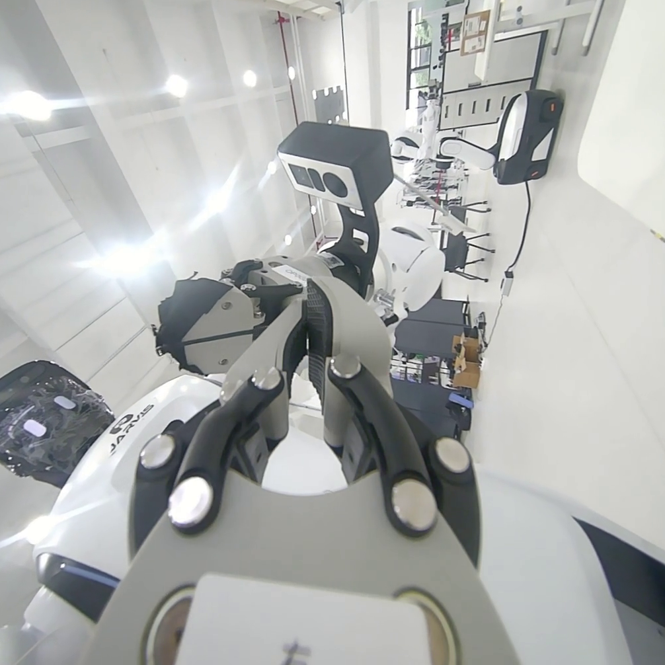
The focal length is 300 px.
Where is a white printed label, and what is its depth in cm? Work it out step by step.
Location: (238, 621)
Edge pixels: (188, 619), (424, 619)
Apparent size = 424 - 188 = 236 px
Real size ≈ 3.7 cm
Depth = focal length × real size / apparent size = 300 × 3.7 / 236 = 4.7 cm
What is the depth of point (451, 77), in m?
2.626
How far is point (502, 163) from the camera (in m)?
2.440
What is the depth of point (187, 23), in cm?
490.5
